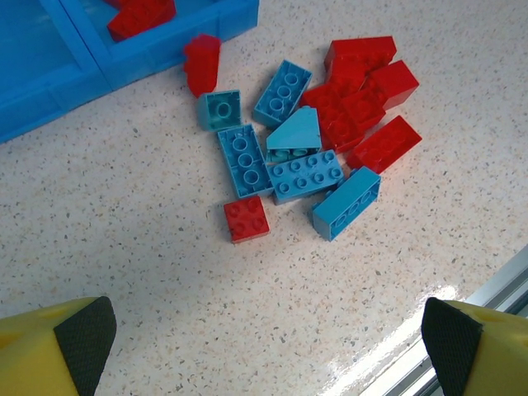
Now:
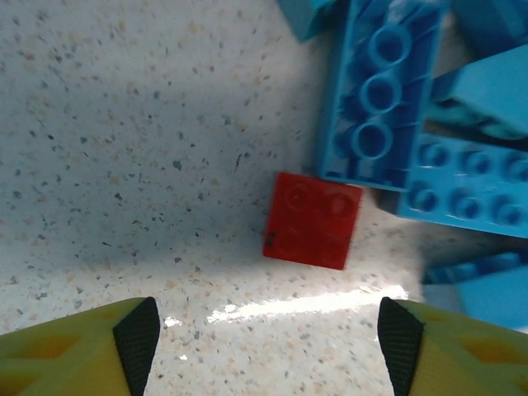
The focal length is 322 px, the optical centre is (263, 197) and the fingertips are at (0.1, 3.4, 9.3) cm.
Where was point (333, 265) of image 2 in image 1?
[264, 228]
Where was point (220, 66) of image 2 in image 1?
[182, 182]
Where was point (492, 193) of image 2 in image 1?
[308, 174]
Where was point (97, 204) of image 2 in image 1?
[151, 263]
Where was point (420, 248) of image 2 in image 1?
[304, 213]
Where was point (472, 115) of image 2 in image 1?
[285, 152]
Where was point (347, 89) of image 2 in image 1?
[234, 164]
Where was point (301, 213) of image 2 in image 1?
[240, 215]
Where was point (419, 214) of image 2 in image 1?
[285, 193]
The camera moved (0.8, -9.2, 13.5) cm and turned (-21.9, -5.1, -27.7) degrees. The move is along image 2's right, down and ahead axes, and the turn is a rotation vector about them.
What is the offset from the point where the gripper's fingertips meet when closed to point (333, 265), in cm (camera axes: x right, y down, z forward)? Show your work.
In image 1: (264, 228)
Lens distortion: small
Corrected for the turn = (264, 228) rotated by (21.9, 5.1, 27.7) degrees = (308, 111)
Shift in y = 111 - 265 = -154 px
Pixels from centre = 111 - 197 = -86 px
Depth = (focal length × move down - pixels from centre × move ahead) / shift = (322 × (-9.2) - (-86) × 13.5) / (-154) = (-2962.4 - (-1161)) / (-154) = -1801.4 / (-154) = 11.7 cm
Right of the camera = (x - centre x) × depth / focal length = (333 - 263) × 11.7 / 322 = 2.5 cm
Down from the camera = (y - centre y) × depth / focal length = (265 - 197) × 11.7 / 322 = 2.5 cm
Offset = (right, down, depth) - fingertips = (2.5, 2.5, 11.7) - (0.1, 3.4, 9.3) = (2.4, -0.9, 2.4) cm
Between the fingers? no
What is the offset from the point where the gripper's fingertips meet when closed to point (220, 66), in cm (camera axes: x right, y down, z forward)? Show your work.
In image 1: (182, 182)
Lens distortion: small
Corrected for the turn = (182, 182) rotated by (21.9, 5.1, 27.7) degrees = (253, 22)
Shift in y = 22 - 66 = -44 px
Pixels from centre = 22 - 197 = -175 px
Depth = (focal length × move down - pixels from centre × move ahead) / shift = (322 × (-9.2) - (-175) × 13.5) / (-44) = (-2962.4 - (-2362.5)) / (-44) = -599.9 / (-44) = 13.6 cm
Right of the camera = (x - centre x) × depth / focal length = (220 - 263) × 13.6 / 322 = -1.8 cm
Down from the camera = (y - centre y) × depth / focal length = (66 - 197) × 13.6 / 322 = -5.5 cm
Offset = (right, down, depth) - fingertips = (-1.8, -5.5, 13.6) - (0.1, 3.4, 9.3) = (-1.9, -8.9, 4.3) cm
Between the fingers? no
